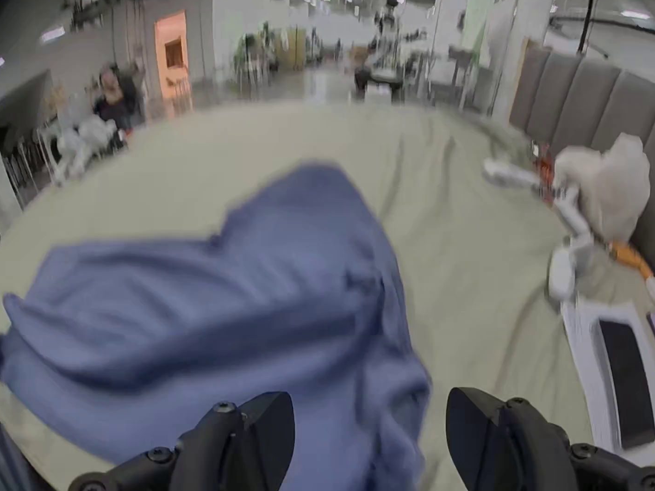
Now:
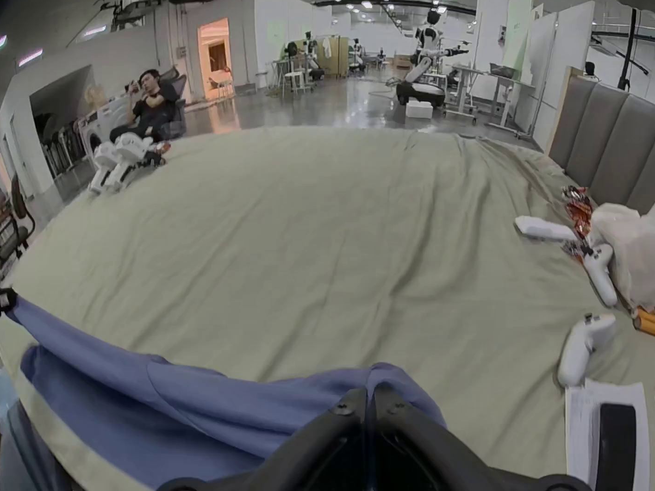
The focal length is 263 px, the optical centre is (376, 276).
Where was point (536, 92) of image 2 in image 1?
[494, 75]
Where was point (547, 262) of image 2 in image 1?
[518, 200]
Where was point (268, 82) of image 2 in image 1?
[225, 76]
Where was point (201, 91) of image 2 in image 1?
[157, 90]
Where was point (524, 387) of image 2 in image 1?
[519, 302]
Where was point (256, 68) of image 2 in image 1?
[213, 63]
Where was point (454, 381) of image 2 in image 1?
[447, 298]
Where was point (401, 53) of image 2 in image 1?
[358, 43]
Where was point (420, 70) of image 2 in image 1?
[378, 55]
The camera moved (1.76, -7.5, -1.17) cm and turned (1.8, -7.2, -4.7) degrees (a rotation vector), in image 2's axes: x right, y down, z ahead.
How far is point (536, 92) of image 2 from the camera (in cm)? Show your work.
In image 1: (494, 75)
Lens distortion: too large to triangulate
Depth: about 232.5 cm
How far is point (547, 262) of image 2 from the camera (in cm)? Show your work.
In image 1: (518, 200)
Lens distortion: too large to triangulate
Depth: about 39.5 cm
